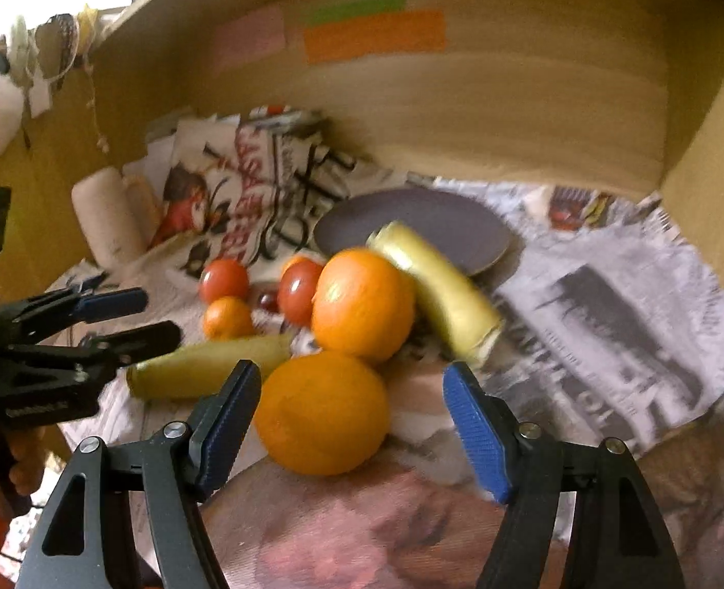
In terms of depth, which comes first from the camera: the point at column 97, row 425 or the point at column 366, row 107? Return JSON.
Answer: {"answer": "point at column 97, row 425"}
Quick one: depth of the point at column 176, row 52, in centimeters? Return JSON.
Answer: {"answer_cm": 38.6}
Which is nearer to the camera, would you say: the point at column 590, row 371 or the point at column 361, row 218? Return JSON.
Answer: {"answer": "point at column 590, row 371"}
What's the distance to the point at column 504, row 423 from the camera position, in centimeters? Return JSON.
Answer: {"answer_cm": 7.6}
